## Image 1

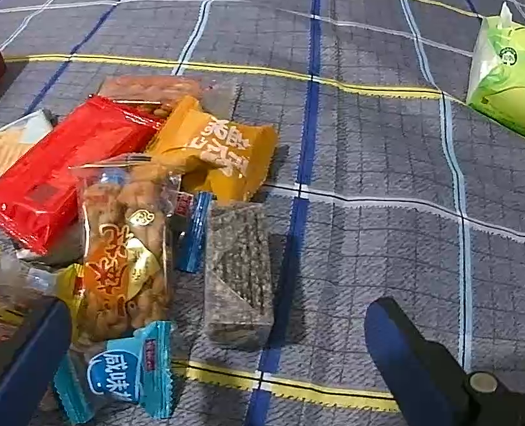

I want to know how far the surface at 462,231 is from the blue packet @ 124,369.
7.7 inches
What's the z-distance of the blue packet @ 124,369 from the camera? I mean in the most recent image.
5.7 inches
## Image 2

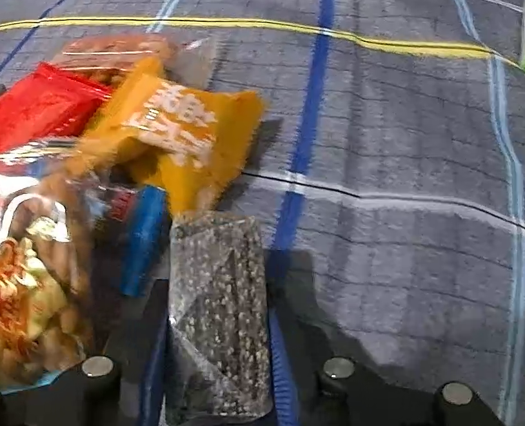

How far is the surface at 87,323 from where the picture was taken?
4.6 inches
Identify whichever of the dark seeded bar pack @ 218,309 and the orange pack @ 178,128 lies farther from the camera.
The orange pack
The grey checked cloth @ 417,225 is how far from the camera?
5.9 inches
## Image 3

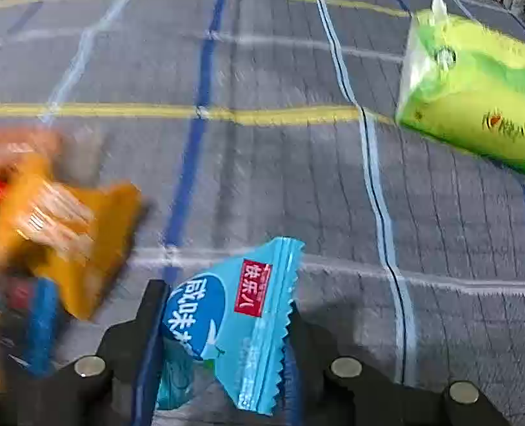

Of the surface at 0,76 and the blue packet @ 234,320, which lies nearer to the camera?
The blue packet @ 234,320
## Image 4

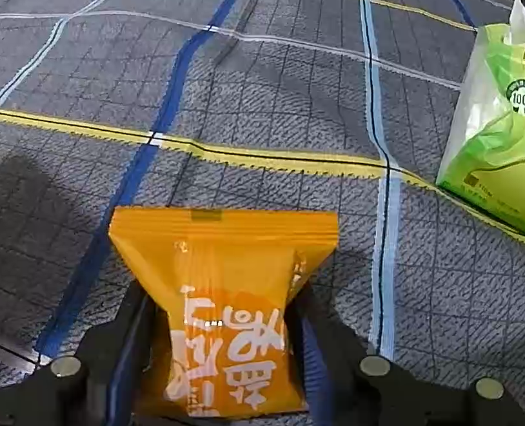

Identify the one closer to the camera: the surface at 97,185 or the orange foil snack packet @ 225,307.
The orange foil snack packet @ 225,307
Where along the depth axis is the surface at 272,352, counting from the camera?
3.6 inches
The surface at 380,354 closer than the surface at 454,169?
Yes
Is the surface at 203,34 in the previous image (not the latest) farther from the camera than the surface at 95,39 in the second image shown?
Yes
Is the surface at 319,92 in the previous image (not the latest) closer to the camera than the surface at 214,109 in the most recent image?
No
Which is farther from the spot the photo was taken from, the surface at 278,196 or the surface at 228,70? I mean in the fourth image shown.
The surface at 228,70
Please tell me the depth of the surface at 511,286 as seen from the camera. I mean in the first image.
7.9 inches
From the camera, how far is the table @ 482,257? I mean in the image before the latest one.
7.6 inches
